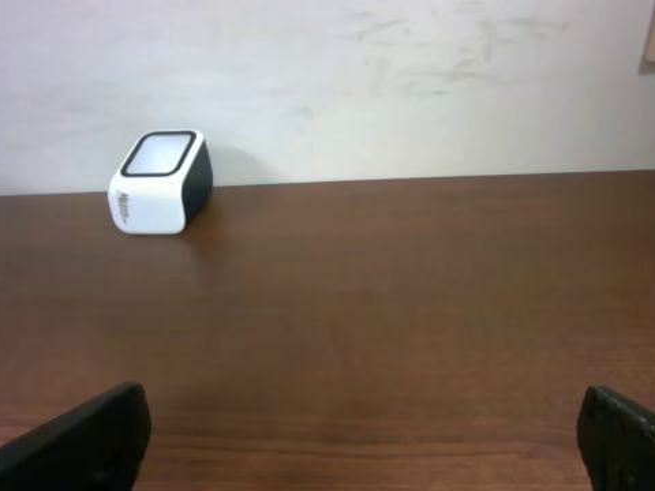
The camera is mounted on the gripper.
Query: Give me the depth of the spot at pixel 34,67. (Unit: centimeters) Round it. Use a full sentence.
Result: In this image, the depth of the spot at pixel 34,67 is roughly 59 centimeters.
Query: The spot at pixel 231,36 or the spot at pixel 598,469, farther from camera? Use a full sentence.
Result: Of the spot at pixel 231,36 and the spot at pixel 598,469, the more remote from the camera is the spot at pixel 231,36.
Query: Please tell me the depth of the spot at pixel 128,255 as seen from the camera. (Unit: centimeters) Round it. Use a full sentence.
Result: The image puts the spot at pixel 128,255 at a depth of 50 centimeters.
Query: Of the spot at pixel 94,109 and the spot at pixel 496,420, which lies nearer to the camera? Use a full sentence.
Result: Between the spot at pixel 94,109 and the spot at pixel 496,420, the one more in the foreground is the spot at pixel 496,420.
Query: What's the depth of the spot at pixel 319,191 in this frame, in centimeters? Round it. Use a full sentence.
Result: The camera is separated from the spot at pixel 319,191 by 60 centimeters.
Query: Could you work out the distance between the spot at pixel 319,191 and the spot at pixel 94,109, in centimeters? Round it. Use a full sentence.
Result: From the spot at pixel 319,191 to the spot at pixel 94,109 it is 32 centimeters.
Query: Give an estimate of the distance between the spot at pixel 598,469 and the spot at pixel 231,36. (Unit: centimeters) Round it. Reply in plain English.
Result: Straight-line distance, the spot at pixel 598,469 to the spot at pixel 231,36: 57 centimeters.
